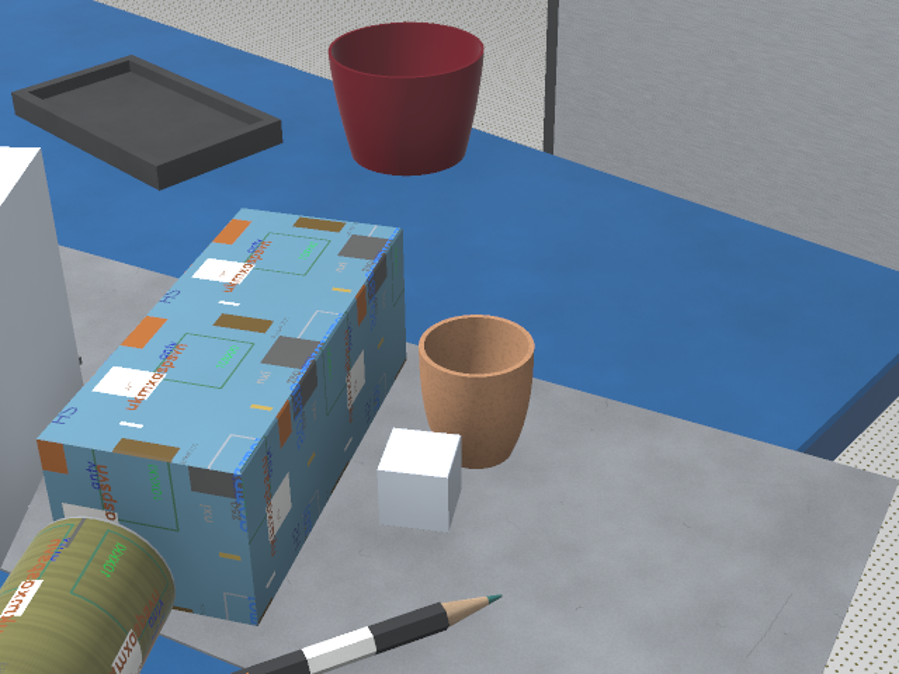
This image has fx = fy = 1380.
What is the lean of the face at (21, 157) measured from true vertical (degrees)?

89 degrees

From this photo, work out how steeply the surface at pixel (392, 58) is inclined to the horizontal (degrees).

82 degrees

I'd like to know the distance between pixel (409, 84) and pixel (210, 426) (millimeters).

341 millimeters

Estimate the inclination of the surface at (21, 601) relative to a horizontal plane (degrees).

12 degrees

